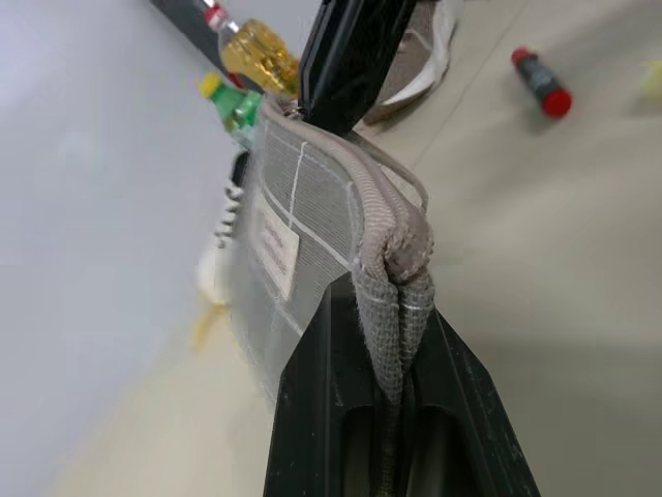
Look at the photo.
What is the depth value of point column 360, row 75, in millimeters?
144 mm
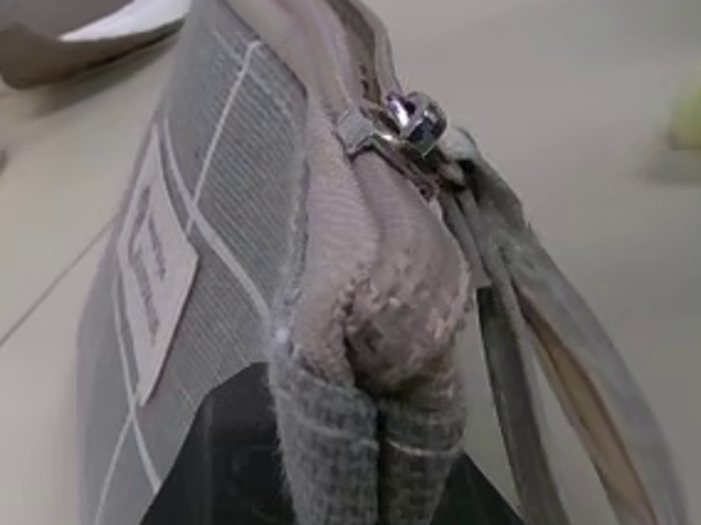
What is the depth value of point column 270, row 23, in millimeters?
124 mm
